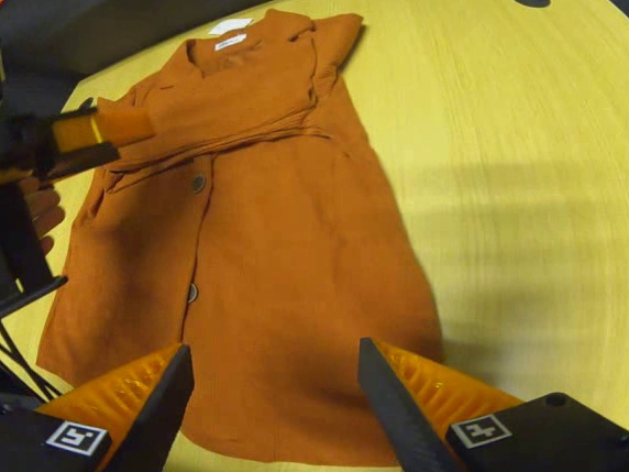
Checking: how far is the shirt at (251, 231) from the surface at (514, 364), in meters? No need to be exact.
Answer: It's about 0.26 m.
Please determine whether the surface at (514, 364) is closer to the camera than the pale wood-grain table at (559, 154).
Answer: yes
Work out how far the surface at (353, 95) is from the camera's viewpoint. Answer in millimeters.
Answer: That's 348 mm.
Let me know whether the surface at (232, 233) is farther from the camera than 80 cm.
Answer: no
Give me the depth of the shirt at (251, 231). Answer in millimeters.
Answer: Close to 323 mm.
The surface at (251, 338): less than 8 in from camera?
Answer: no
